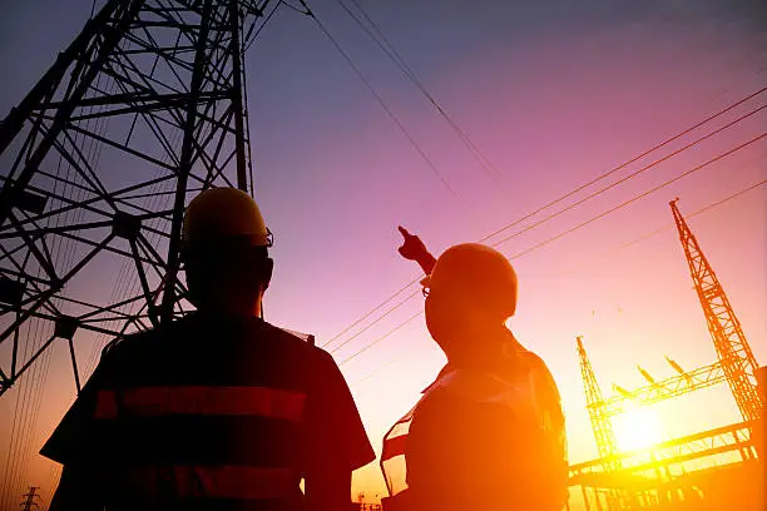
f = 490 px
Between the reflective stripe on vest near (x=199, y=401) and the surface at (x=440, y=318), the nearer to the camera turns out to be the reflective stripe on vest near (x=199, y=401).
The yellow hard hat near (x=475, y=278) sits 1.36 metres from the camera.
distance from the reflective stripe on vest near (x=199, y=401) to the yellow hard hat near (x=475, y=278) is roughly 0.76 metres
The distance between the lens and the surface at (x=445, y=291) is 1.38 metres.
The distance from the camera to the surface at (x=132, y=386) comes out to 1.11 metres.
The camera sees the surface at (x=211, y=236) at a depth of 1.30 metres.
